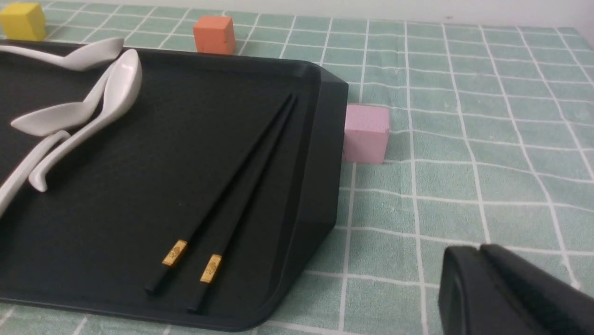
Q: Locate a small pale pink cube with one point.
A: x=365, y=132
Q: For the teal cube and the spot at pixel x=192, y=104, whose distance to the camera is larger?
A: Not in view
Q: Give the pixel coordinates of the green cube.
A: Not in view
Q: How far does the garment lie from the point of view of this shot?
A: Garment not visible
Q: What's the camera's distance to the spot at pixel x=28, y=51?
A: Around 426mm
